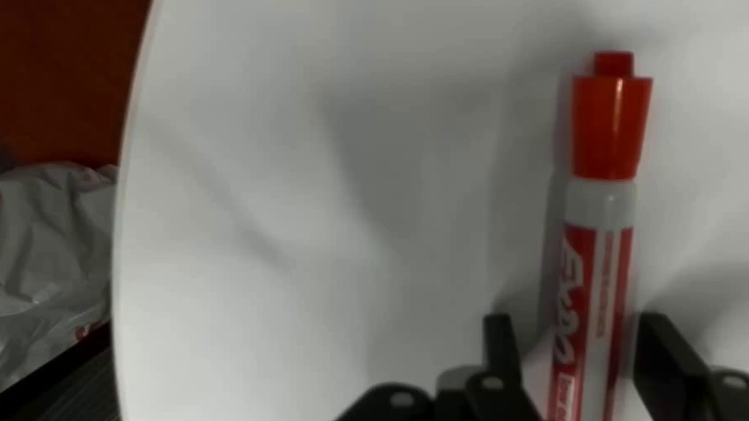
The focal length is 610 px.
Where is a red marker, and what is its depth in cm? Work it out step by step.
Location: (610, 92)
Edge pixels: (560, 252), (632, 258)
Size in the image = sqrt((632 - 560)^2 + (258 - 252)^2) = 72 px
Physical size ≈ 1.7 cm
Distance = focal length * physical size / size in the image = 610 * 1.7 / 72 = 14.4 cm
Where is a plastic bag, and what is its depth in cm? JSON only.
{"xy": [17, 249], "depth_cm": 70.8}
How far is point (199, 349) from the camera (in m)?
0.172
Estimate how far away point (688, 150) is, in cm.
15.0
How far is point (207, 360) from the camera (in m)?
0.173
